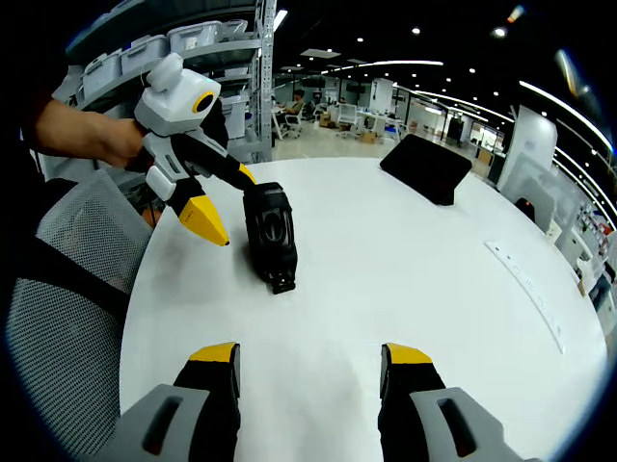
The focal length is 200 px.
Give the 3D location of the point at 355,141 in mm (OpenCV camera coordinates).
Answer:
(835, -1998, 3497)

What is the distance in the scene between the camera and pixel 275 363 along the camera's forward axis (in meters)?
0.144

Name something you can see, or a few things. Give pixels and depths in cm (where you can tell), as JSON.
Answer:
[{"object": "tape measure", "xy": [271, 232], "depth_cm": 18.4}, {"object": "mesh chair", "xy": [67, 270]}]

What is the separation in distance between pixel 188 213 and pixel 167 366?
0.137 m

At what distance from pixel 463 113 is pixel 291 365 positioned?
6.670m

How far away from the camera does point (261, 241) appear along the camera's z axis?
18.8 centimetres

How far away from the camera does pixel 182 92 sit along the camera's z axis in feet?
0.372

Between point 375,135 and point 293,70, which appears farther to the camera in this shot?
point 293,70

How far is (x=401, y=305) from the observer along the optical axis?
194 mm

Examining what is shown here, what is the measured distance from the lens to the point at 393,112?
13.881 ft

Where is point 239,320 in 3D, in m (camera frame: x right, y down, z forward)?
(-0.067, 0.070, 0.172)

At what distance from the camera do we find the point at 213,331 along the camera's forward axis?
0.159 m

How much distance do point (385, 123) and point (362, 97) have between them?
1.807 metres

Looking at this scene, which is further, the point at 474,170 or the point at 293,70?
the point at 293,70

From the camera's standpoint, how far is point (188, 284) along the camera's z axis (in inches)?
7.69

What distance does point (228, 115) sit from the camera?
0.802 metres

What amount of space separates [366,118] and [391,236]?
168.42 inches

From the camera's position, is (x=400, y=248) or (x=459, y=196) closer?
(x=400, y=248)
